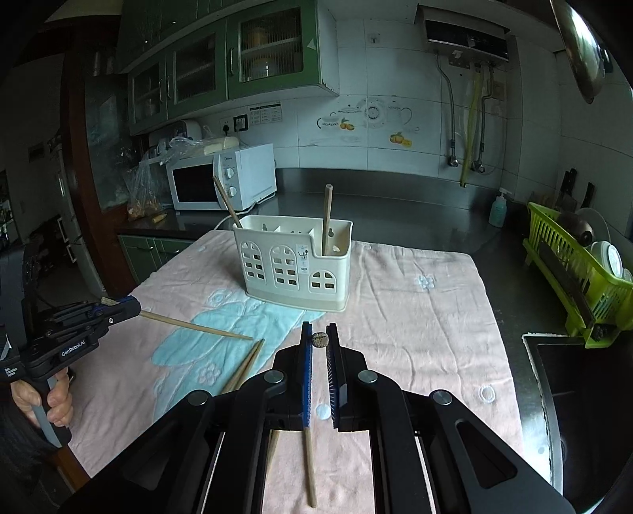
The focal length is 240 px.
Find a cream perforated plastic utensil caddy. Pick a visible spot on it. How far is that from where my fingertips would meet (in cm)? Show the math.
Where the fingertips would meet: pixel (317, 336), depth ≈ 12.9 cm
Cream perforated plastic utensil caddy: pixel (284, 266), depth ≈ 39.2 cm
Ahead = object depth − fingertip depth = 39.2 − 12.9 = 26.3 cm
Right of the fingertips ≈ -5.1 cm
Down from the fingertips ≈ -4.0 cm
Distance = √(ahead² + right² + down²) = √(26.3² + (-5.1)² + (-4.0)²) = 27.1 cm
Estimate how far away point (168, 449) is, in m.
0.043
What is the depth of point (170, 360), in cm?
32.4
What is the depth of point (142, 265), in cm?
106.0
